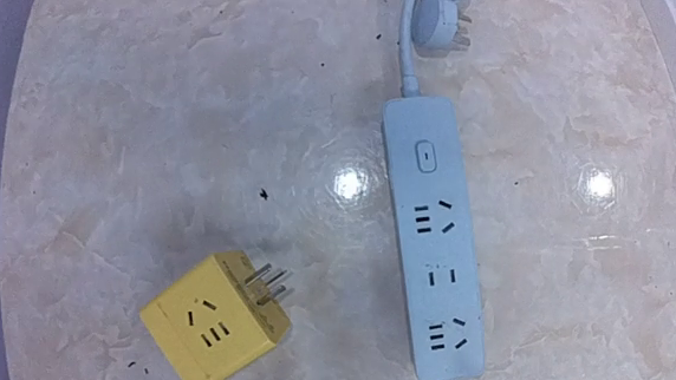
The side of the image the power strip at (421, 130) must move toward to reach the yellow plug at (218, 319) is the left.
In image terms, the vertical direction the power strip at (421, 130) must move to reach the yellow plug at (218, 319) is down.
